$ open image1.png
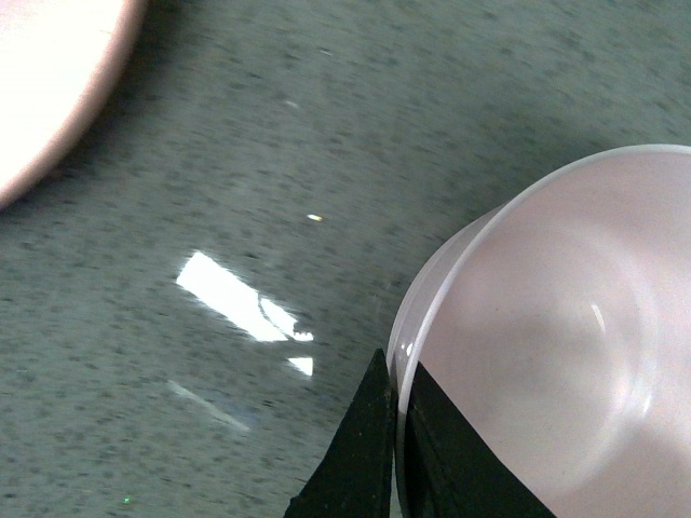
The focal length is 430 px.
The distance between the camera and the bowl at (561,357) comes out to fourteen centimetres.
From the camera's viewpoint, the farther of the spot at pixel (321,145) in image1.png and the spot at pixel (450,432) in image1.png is the spot at pixel (321,145) in image1.png.
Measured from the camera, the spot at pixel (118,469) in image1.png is fifteen centimetres away.
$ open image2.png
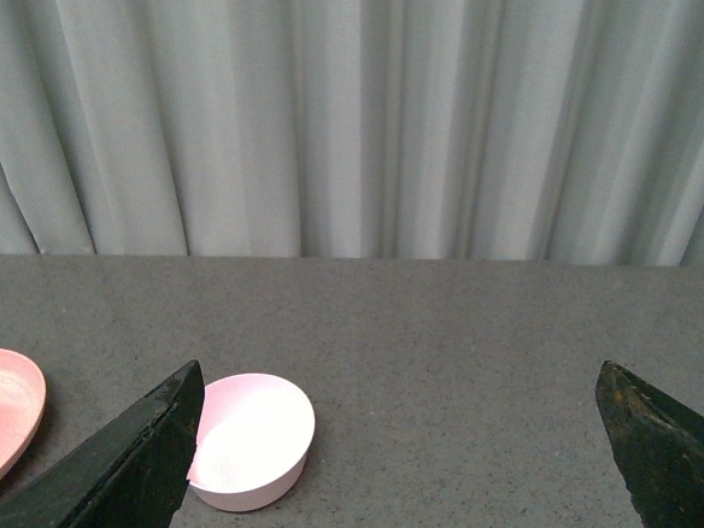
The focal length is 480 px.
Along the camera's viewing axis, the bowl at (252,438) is forty-four centimetres out.
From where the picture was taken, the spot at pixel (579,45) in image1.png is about fourteen centimetres away.
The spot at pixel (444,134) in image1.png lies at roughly fourteen centimetres from the camera.
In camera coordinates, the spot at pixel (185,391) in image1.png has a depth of fifteen centimetres.
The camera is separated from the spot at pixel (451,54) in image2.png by fifty-nine centimetres.
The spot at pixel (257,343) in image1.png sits fifteen centimetres from the camera.
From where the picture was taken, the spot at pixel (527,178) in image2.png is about sixty-eight centimetres away.
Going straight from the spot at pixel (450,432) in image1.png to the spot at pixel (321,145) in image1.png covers ten centimetres.
